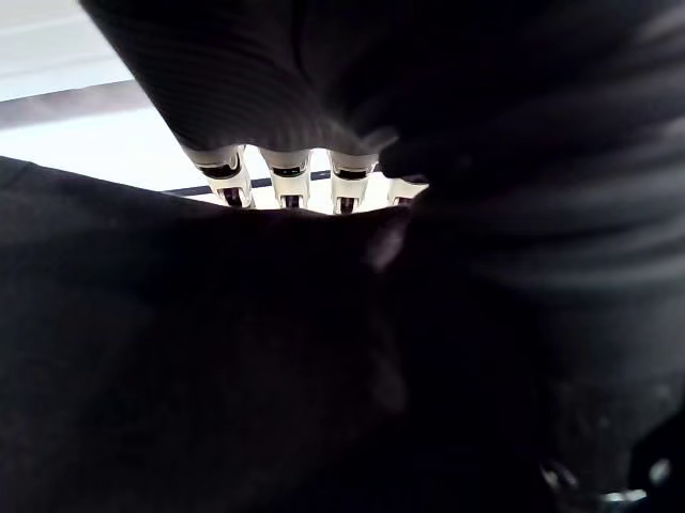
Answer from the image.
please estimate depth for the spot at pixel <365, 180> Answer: around 122 millimeters
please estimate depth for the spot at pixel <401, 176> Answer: around 68 millimeters
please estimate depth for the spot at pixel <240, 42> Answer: around 59 millimeters
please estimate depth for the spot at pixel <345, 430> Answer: around 81 millimeters
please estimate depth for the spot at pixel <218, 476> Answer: around 84 millimeters
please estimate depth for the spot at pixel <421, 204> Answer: around 66 millimeters
